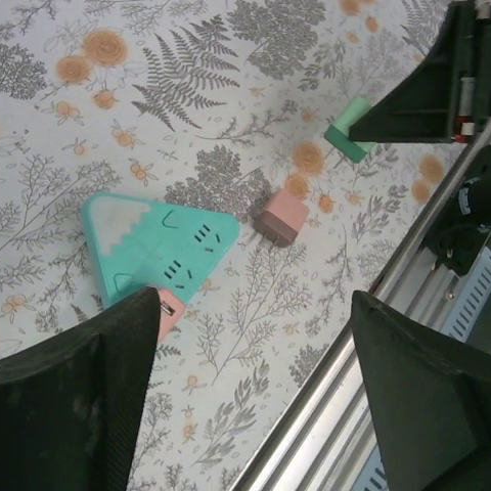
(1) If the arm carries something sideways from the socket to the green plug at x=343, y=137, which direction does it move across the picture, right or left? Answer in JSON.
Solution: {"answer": "right"}
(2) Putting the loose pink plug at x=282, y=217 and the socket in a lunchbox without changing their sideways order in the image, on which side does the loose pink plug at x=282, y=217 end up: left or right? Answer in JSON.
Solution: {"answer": "right"}
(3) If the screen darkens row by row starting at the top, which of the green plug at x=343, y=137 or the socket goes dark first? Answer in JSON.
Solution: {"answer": "the green plug"}
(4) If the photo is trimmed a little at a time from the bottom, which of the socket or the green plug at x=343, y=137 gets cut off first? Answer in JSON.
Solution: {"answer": "the socket"}
